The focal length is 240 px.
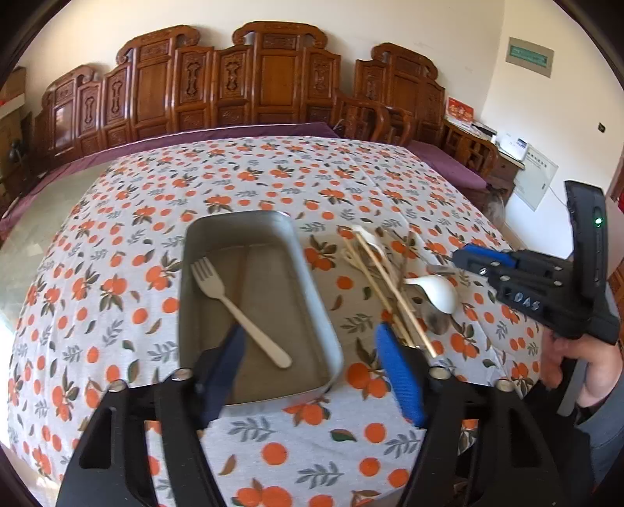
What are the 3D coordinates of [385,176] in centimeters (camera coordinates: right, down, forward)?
(17.8, -21.3, 53.2)

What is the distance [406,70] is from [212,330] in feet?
5.619

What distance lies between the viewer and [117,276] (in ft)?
0.798

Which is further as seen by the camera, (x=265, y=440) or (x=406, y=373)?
(x=265, y=440)

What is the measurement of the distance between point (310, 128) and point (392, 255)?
1.046m

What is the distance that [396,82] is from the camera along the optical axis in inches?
43.86

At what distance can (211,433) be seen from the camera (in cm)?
15.4

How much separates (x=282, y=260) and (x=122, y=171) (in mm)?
541

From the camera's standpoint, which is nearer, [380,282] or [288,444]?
[288,444]

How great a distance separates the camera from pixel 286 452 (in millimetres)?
154

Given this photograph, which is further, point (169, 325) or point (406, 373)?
point (169, 325)

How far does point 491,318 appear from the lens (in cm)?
27.6

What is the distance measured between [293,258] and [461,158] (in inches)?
58.81

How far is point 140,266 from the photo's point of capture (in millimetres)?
261

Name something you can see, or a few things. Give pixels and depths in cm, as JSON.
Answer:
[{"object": "cream plastic fork", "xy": [238, 308], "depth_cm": 24.4}, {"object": "rectangular grey metal tray", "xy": [324, 312], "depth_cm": 19.3}]

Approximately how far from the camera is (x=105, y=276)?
0.239m

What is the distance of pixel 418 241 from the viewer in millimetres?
368

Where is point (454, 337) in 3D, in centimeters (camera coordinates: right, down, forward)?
(17.7, 8.9, 25.0)
